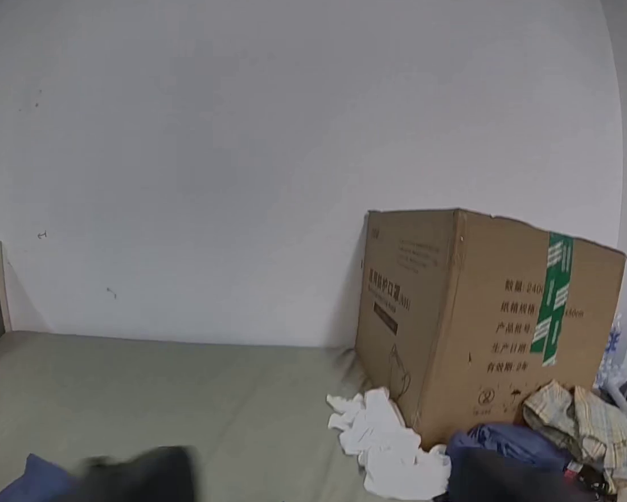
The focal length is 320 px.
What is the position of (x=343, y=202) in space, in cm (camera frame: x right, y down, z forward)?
(10.2, -16.8, 110.8)

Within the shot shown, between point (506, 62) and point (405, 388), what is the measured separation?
4.423ft

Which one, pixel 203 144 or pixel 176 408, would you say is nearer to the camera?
pixel 176 408

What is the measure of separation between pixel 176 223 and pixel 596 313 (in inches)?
49.68

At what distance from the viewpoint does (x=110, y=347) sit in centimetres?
94.9

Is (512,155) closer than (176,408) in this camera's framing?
No

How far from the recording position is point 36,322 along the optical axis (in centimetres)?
101.9

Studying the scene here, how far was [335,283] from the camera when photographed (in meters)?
1.136

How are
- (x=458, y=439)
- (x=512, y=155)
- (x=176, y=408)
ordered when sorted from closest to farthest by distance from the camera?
(x=458, y=439) → (x=176, y=408) → (x=512, y=155)

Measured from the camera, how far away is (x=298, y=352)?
3.484 ft

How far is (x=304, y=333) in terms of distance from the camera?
1141mm

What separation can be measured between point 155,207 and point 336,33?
2.915 ft

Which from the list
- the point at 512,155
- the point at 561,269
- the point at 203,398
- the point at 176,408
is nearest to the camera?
the point at 561,269

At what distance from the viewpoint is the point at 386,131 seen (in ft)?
3.574

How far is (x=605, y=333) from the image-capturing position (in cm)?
57.0

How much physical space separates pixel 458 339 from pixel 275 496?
424 millimetres

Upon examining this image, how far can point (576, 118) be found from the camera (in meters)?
1.130

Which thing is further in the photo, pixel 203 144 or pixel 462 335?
pixel 203 144

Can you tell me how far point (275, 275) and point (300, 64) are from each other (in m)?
0.753

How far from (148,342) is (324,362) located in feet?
2.077

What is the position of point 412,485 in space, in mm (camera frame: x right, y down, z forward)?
(172, 395, 437)

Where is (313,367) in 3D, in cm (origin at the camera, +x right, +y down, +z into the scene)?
(-0.1, 35.7, 95.4)

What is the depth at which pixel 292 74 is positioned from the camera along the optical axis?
3.423 ft
